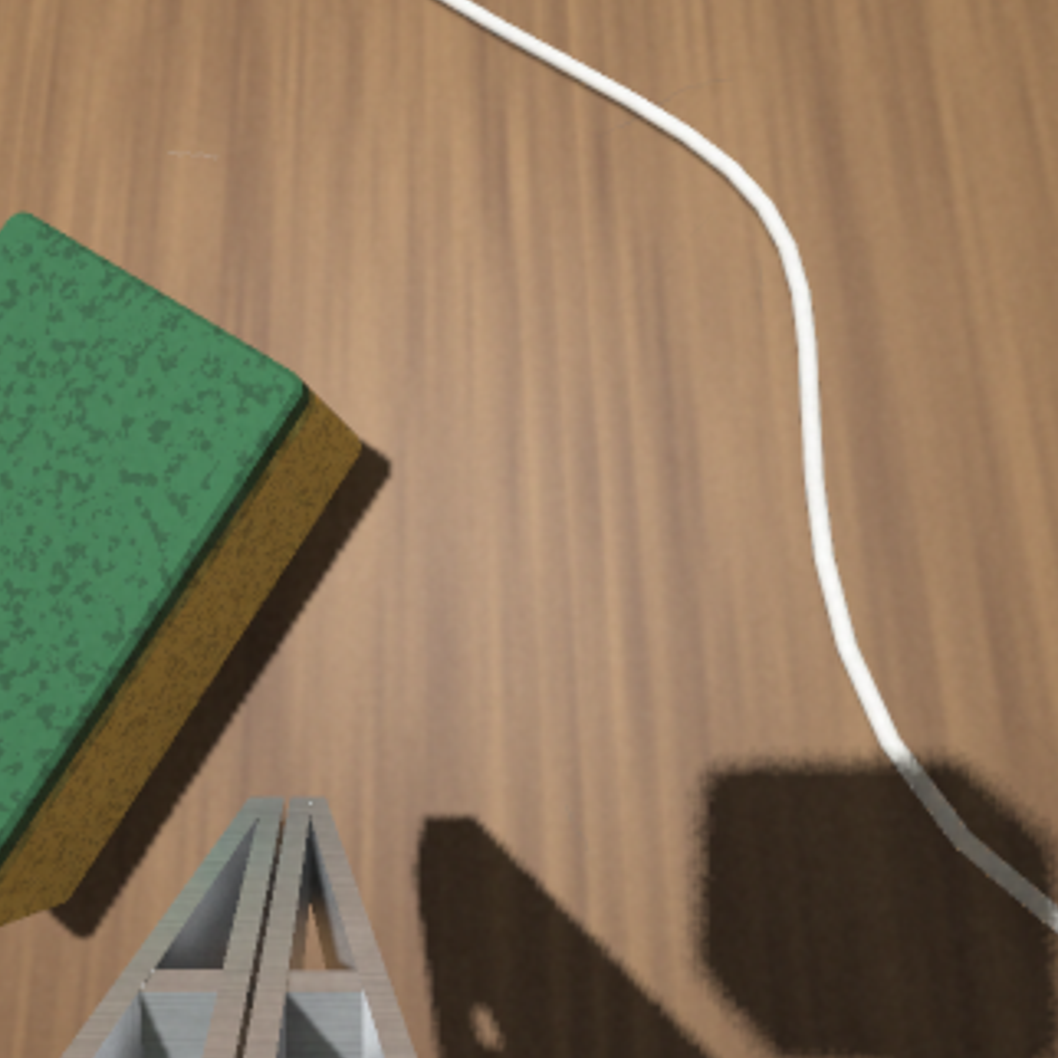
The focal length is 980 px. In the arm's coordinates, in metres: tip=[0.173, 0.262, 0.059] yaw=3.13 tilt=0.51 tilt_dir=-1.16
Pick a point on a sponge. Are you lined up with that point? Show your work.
Sponge: pixel (11, 589)
Spot straight below the gripper: (394, 791)
Error right in the image ≈ -0.050 m
Error up in the image ≈ 0.029 m
Image right, in the arm's axes = (cos(yaw), sin(yaw)) = (cos(3.13), sin(3.13)) = (-1.000, 0.012)
Image up, in the arm's axes = (-sin(yaw), cos(yaw)) = (-0.012, -1.000)
Move = error right · image right + error up · image up = -0.050 · (-1.000, 0.012) + 0.029 · (-0.012, -1.000) = (0.050, -0.030) m
Target = tip + move = (0.173, 0.262) + (0.050, -0.030) = (0.223, 0.232) m
Distance to move = √(0.050² + (-0.030)²) = 0.058 m
Lined up (within 0.02 m)? 0.058 ≥ 0.02, so no
